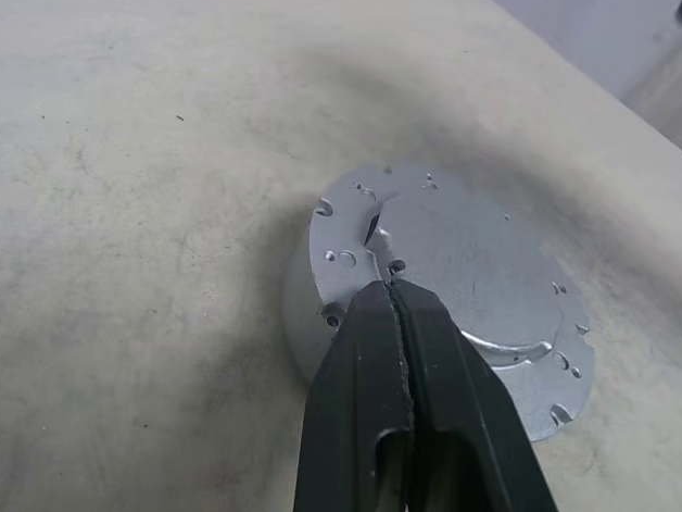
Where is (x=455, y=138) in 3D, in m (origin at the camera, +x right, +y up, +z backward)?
(0.072, 0.074, -0.270)

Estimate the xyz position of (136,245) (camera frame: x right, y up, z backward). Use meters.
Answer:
(-0.066, 0.003, -0.138)

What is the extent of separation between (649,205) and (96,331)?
1.252 feet

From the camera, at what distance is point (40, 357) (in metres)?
0.11

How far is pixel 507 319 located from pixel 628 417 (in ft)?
0.33

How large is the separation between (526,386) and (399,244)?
0.166 ft

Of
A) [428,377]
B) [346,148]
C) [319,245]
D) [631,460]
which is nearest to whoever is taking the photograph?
[428,377]

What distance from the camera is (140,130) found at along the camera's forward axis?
0.17 meters

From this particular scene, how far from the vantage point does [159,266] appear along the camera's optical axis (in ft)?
0.45

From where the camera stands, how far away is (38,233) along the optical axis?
0.13 metres

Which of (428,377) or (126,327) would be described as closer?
(428,377)

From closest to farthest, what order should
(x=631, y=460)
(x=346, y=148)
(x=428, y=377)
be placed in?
(x=428, y=377) → (x=631, y=460) → (x=346, y=148)

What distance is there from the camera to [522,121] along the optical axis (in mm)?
332

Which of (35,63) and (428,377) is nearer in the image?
(428,377)

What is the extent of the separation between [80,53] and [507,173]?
23.7 cm

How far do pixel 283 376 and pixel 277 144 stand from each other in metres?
0.11

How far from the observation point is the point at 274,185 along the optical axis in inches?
7.11

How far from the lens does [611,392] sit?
17.8 cm

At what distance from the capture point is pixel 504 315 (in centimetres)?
11.9

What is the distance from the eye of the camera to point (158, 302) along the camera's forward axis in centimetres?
12.8

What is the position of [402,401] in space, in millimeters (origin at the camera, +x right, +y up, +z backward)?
(9, -21, -60)

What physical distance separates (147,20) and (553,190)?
260 mm
